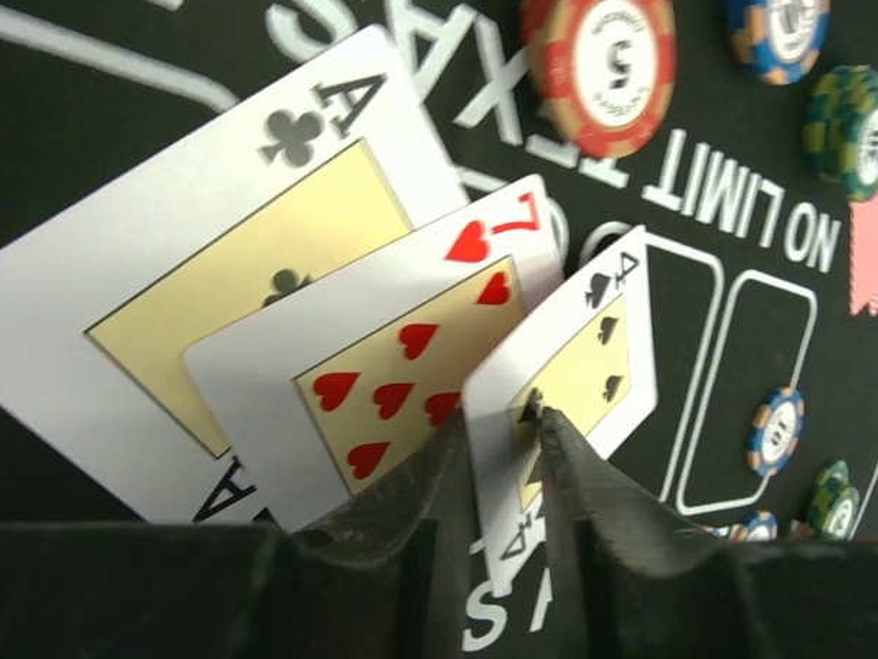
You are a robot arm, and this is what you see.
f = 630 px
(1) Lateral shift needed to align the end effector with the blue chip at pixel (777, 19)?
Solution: Around 7.7 cm to the right.
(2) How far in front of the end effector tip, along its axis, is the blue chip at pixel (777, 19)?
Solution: Estimated 10.4 cm.
